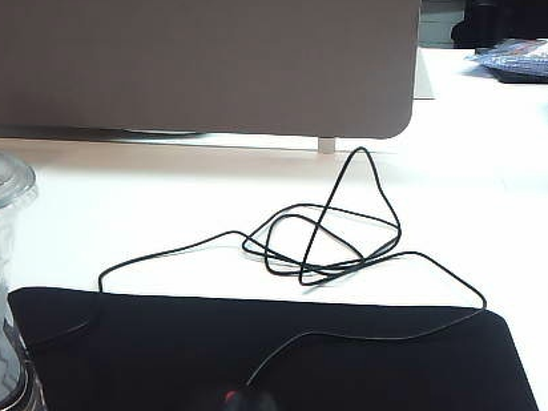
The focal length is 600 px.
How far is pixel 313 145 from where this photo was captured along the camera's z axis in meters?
0.77

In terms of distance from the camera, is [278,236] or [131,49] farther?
[131,49]

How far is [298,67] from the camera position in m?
0.69

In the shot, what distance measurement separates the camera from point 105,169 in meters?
0.70

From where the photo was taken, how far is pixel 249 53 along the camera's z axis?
0.70 m

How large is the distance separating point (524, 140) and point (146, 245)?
0.51m

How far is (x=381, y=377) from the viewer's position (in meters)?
0.36

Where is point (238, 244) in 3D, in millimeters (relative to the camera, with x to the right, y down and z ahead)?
(-31, 34, 531)

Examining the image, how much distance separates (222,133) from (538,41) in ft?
2.58

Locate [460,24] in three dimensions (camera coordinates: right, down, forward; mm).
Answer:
(1090, -1056, 3449)

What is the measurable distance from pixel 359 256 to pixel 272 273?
3.07 inches

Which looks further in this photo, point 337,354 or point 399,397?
point 337,354

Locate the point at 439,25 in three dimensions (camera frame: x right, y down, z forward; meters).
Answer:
(1.003, -1.088, 3.587)

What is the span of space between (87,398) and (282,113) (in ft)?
1.46

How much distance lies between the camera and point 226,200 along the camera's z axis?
2.027 feet

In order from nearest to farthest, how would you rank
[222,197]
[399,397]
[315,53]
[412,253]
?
[399,397], [412,253], [222,197], [315,53]

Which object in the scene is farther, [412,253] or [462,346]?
[412,253]

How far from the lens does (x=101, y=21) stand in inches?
28.07

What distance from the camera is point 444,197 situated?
2.011 feet

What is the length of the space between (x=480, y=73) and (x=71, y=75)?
74.8 centimetres

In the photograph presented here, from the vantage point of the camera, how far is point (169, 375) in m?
0.37

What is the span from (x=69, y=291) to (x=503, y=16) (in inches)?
118.29

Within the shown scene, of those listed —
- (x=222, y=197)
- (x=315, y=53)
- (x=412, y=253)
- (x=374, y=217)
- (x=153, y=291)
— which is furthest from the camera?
(x=315, y=53)
